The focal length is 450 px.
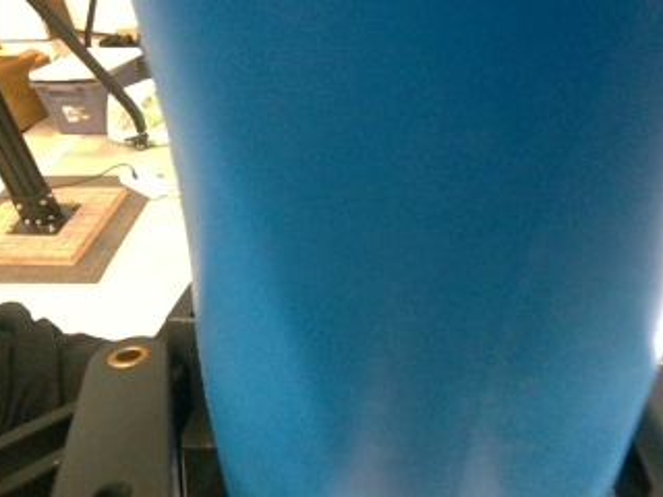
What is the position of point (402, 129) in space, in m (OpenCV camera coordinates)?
(0.006, -0.009, 0.036)

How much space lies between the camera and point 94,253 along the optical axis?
4.881 ft

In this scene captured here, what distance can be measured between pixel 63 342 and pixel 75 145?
84.02 inches

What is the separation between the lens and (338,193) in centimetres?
3.9

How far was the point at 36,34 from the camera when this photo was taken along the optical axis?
10.795 ft

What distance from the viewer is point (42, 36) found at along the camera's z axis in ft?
10.791

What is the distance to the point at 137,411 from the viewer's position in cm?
6.5

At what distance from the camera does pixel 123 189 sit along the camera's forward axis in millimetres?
1788

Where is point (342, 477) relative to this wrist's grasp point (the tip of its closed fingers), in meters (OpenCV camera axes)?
(-0.006, 0.023, -0.056)

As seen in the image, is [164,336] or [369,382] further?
[164,336]

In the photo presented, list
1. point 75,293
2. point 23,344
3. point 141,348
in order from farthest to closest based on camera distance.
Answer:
point 75,293, point 23,344, point 141,348

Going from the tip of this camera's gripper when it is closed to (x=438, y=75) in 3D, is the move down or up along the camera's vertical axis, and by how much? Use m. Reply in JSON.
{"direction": "up", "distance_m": 0.019}

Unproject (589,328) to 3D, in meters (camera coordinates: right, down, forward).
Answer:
(0.026, 0.008, 0.046)

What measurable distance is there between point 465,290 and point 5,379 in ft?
1.294

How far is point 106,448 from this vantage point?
0.057 m

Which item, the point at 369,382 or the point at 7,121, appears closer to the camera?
the point at 369,382

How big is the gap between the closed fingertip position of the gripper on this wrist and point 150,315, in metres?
1.270

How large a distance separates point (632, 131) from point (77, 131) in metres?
2.673

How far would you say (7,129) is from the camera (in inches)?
54.57

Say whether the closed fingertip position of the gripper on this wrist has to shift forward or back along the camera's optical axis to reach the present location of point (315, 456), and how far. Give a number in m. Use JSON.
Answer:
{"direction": "back", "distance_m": 0.057}

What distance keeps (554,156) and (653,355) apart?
0.033m

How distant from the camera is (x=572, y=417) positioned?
5.4cm

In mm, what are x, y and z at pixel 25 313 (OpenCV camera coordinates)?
(-272, 58, 394)

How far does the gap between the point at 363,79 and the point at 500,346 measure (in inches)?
1.16

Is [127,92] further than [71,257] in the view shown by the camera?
Yes

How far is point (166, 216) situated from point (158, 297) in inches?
17.25

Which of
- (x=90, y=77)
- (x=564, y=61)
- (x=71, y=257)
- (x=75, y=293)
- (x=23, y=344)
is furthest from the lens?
(x=90, y=77)
